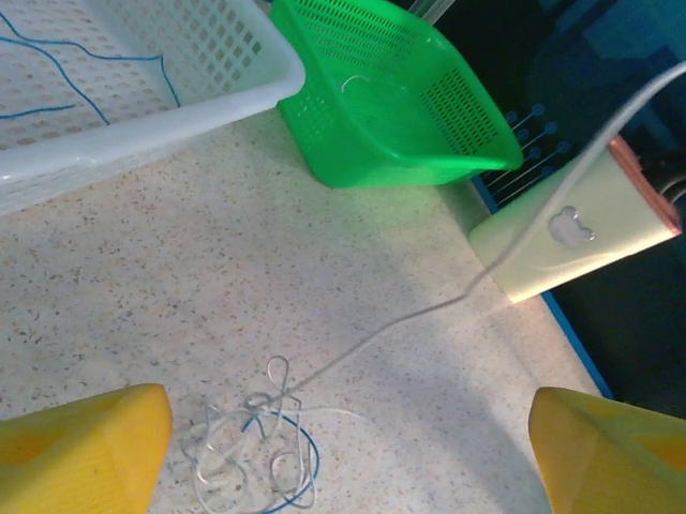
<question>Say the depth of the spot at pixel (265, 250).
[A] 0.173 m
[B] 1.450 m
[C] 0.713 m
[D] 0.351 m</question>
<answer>D</answer>
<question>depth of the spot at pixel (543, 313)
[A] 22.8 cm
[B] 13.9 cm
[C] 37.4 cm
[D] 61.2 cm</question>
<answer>D</answer>
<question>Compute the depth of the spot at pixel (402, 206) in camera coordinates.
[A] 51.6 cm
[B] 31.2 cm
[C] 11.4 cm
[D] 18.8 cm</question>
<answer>A</answer>
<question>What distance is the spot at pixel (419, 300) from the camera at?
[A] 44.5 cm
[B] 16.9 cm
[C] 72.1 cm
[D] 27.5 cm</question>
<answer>A</answer>
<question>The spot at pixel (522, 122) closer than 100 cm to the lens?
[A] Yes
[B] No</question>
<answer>A</answer>
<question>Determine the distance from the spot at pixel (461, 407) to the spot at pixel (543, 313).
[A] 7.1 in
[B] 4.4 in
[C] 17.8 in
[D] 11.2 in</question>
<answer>D</answer>
